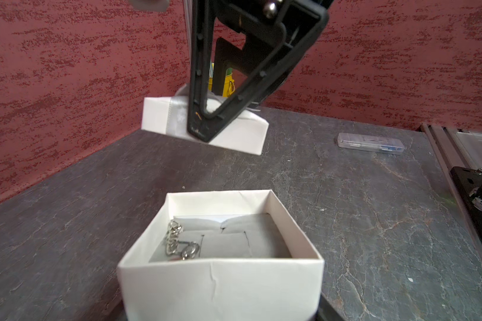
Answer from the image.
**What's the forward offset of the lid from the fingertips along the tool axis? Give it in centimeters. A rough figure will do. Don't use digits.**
seven centimetres

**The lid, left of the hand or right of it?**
left

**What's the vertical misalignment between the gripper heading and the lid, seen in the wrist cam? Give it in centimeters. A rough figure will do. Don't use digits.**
up by six centimetres

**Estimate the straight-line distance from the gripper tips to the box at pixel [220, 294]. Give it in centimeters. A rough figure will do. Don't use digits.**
three centimetres

